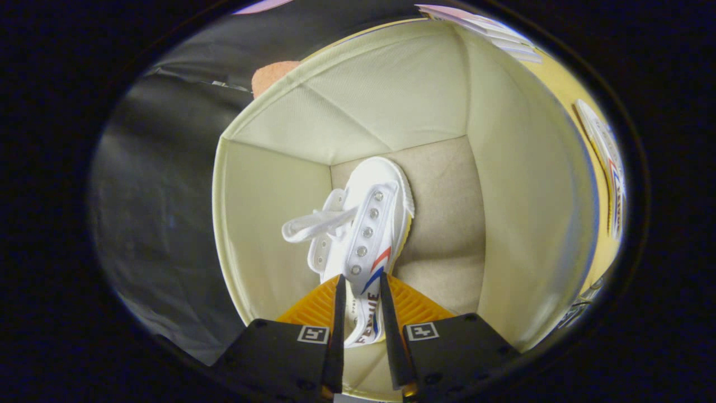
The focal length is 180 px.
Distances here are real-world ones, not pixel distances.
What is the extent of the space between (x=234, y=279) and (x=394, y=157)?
0.220 m

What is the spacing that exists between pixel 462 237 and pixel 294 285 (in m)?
0.195

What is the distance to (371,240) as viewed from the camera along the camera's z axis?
14.2 cm

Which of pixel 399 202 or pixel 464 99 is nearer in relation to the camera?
pixel 464 99

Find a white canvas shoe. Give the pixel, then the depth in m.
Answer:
(372, 224), 0.145 m

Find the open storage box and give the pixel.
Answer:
[520,224]

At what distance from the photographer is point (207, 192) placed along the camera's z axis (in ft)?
1.229

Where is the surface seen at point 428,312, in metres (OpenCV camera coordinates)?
(0.037, 0.067, 0.083)

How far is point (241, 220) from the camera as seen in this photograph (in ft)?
0.424

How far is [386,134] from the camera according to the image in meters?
0.159

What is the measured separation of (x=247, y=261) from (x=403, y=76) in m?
0.193

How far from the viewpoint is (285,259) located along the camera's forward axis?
0.542ft

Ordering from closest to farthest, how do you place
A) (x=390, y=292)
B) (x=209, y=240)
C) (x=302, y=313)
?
(x=302, y=313), (x=390, y=292), (x=209, y=240)

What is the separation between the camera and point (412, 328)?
0.063 meters

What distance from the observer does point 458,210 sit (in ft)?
0.602

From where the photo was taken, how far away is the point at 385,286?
0.392 feet

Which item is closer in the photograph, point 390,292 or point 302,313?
point 302,313

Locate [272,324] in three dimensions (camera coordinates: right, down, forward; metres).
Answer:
(-0.043, 0.063, 0.063)

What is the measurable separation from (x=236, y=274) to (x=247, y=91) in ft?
2.417
